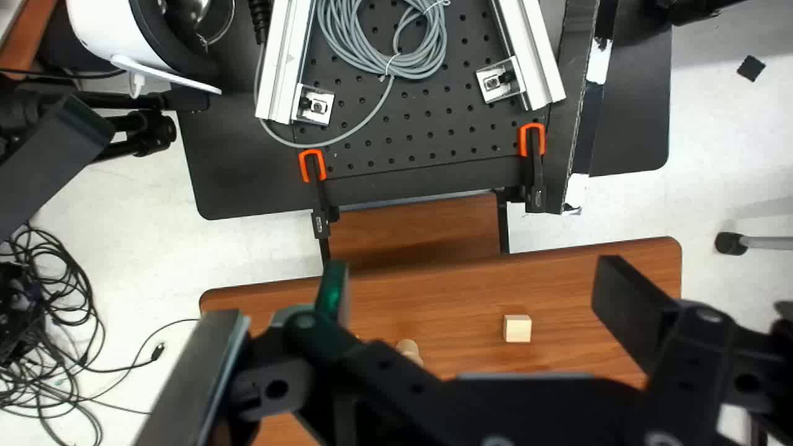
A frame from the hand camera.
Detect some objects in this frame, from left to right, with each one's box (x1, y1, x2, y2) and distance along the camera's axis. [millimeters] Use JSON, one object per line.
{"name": "tangled black cable", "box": [0, 224, 197, 446], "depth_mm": 1321}
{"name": "black perforated board", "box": [178, 0, 671, 219], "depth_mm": 575}
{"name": "coiled gray cable", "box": [260, 0, 450, 149], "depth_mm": 513}
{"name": "black perforated board", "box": [295, 0, 546, 178], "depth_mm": 542}
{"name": "orange and black clamp", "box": [299, 149, 339, 264], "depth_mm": 554}
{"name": "small wooden cube", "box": [504, 315, 532, 343], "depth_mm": 565}
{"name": "orange and black clamp", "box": [518, 122, 546, 213], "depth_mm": 535}
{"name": "black square piece", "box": [737, 55, 766, 82], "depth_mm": 1152}

